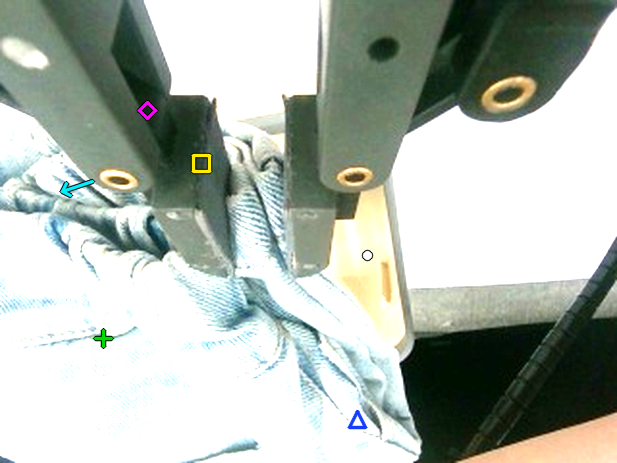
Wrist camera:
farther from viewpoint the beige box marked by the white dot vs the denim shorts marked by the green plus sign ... the beige box
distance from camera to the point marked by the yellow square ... 8.3cm
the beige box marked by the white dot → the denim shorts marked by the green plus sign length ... 22.8cm
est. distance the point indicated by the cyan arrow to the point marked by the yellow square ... 7.5cm
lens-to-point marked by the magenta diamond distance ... 7.4cm
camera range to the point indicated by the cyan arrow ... 13.1cm
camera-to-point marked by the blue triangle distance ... 12.5cm
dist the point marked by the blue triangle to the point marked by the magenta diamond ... 10.2cm
